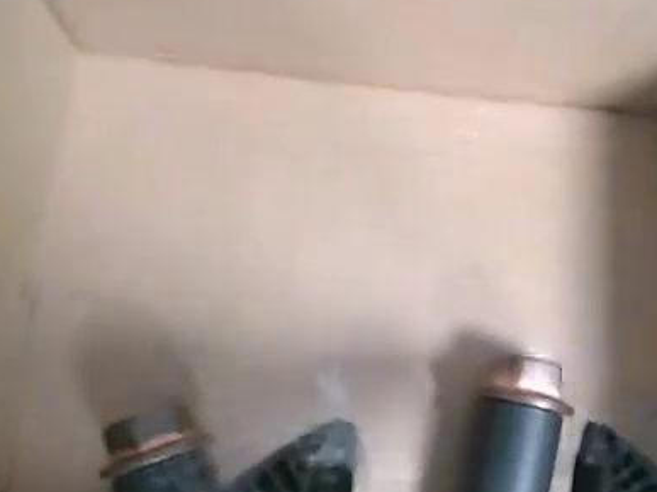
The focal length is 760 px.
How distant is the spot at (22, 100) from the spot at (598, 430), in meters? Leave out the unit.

0.120

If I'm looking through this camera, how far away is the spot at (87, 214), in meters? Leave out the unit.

0.171

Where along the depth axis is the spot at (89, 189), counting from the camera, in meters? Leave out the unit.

0.172

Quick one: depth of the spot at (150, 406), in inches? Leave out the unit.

6.3

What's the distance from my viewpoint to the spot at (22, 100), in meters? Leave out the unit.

0.153

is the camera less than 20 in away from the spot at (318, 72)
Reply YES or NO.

YES

